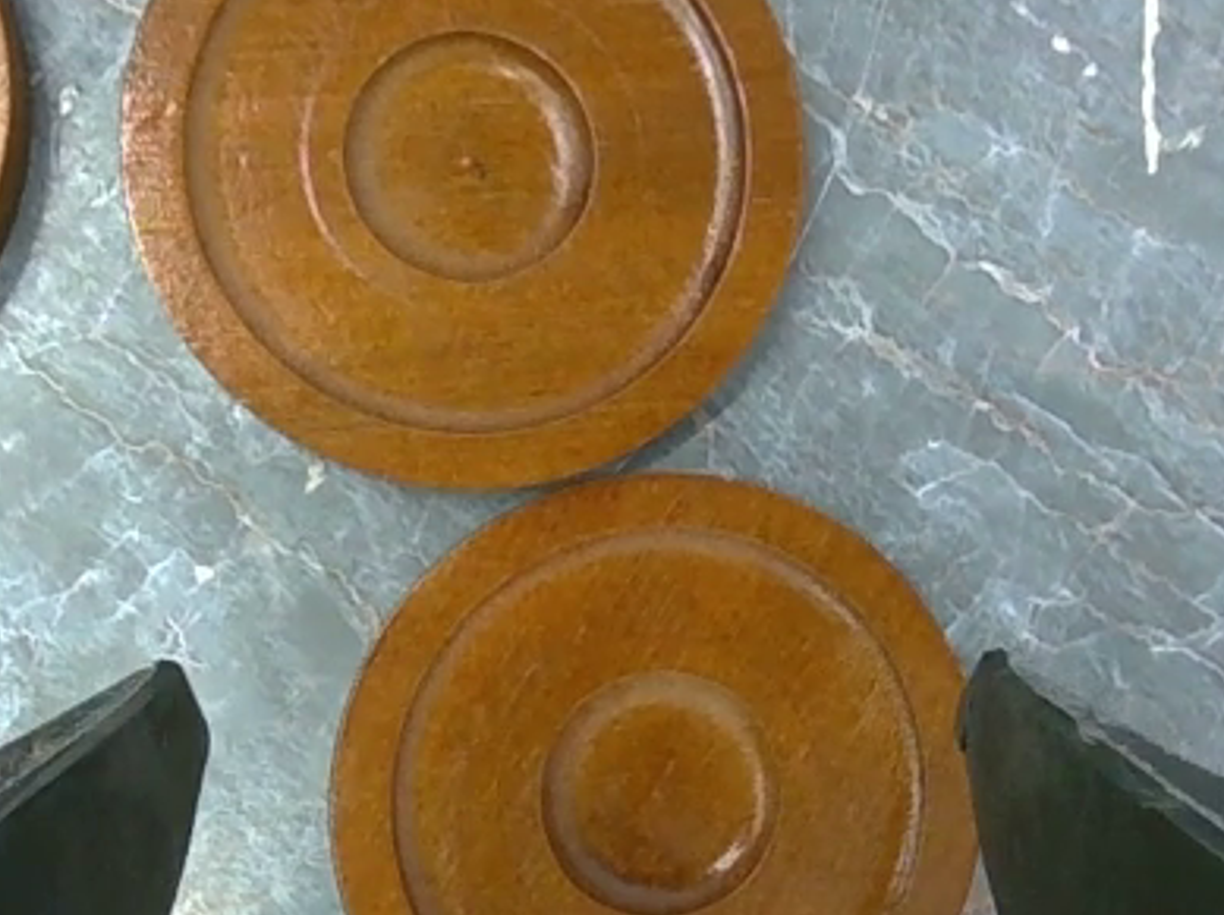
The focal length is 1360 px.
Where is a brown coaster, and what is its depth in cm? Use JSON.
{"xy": [467, 143], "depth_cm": 22.5}
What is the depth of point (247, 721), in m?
0.23
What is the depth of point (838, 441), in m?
0.24
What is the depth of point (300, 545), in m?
0.23
